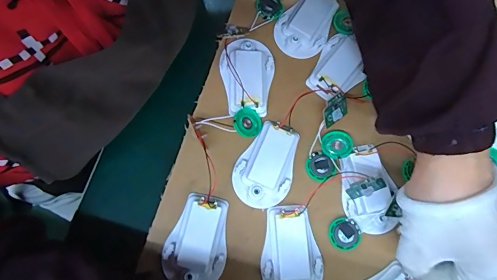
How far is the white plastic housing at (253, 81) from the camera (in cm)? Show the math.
Endpoints: (259, 41), (259, 116)
True size ≈ 7.1 cm
Size in the image = 116 - 41 = 75 px
Focal length ≈ 360 px
Depth = focal length · true size / size in the image = 360 · 7.1 / 75 = 34.1 cm
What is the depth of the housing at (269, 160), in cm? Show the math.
Endpoints: (284, 128), (251, 207)
True size ≈ 7.8 cm
Size in the image = √((284 - 251)² + (207 - 128)²) = 86 px
Depth = focal length · true size / size in the image = 360 · 7.8 / 86 = 32.7 cm
